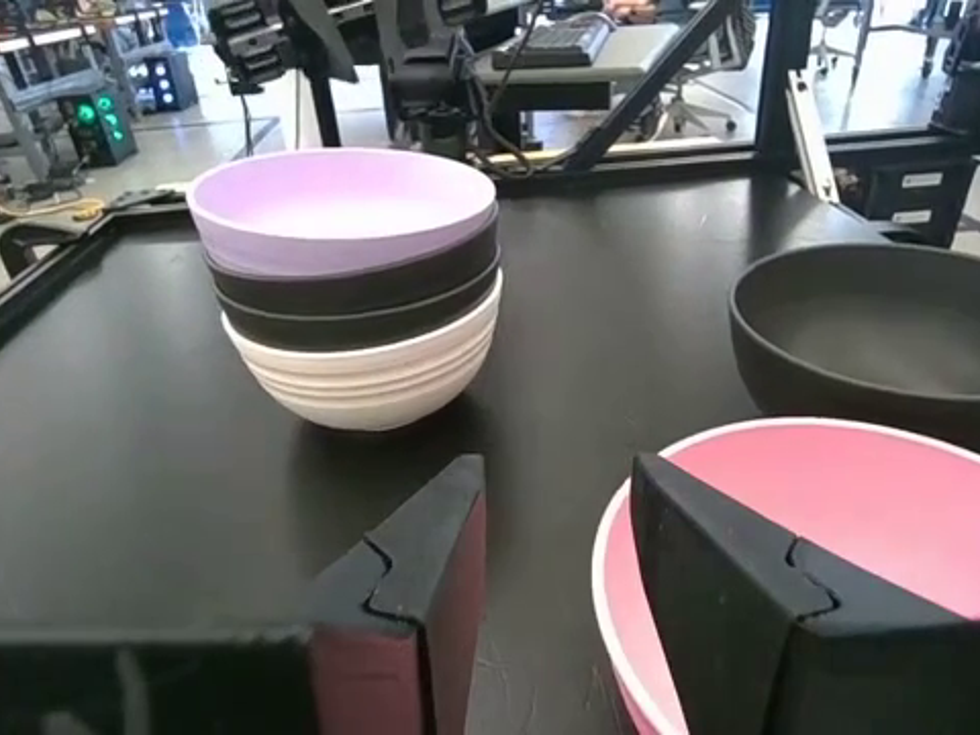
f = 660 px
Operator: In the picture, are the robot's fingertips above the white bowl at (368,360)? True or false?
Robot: false
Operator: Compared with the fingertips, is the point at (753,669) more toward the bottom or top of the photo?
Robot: bottom
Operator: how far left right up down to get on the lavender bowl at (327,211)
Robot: 11.2 centimeters left, then 1.3 centimeters up
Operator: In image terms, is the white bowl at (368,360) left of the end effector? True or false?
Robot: true
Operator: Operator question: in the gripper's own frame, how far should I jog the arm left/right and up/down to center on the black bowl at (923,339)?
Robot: 21.3 centimeters right, then 4.6 centimeters down
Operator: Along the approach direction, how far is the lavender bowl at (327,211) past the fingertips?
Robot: 29.8 centimeters
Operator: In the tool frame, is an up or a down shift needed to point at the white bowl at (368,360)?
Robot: down
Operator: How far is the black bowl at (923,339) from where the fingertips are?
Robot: 32.0 centimeters
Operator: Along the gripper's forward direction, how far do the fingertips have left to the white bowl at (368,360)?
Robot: 18.4 centimeters
